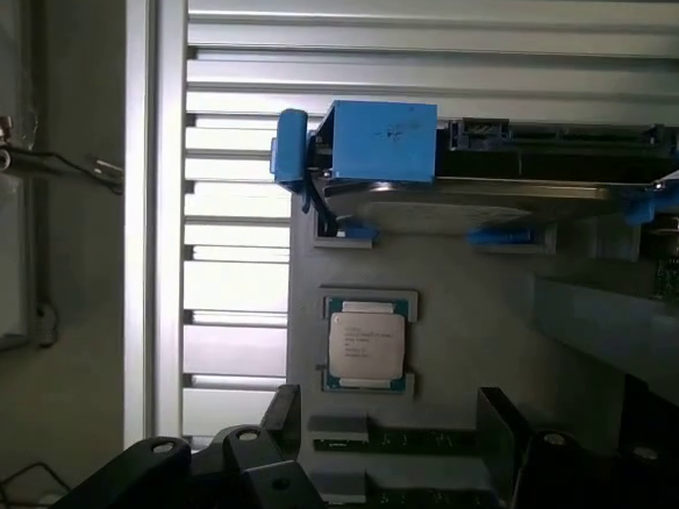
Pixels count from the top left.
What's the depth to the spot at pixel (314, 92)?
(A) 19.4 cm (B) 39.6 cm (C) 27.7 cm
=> (C) 27.7 cm
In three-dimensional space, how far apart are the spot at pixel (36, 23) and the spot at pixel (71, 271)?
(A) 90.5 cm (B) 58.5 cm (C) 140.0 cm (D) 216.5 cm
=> (B) 58.5 cm
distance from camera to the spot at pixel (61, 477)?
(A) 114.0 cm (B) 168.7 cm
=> (A) 114.0 cm
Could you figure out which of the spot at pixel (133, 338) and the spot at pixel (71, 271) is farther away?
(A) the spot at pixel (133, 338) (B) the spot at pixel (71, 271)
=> (B) the spot at pixel (71, 271)
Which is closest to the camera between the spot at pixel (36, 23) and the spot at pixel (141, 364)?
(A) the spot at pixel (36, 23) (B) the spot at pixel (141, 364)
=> (B) the spot at pixel (141, 364)
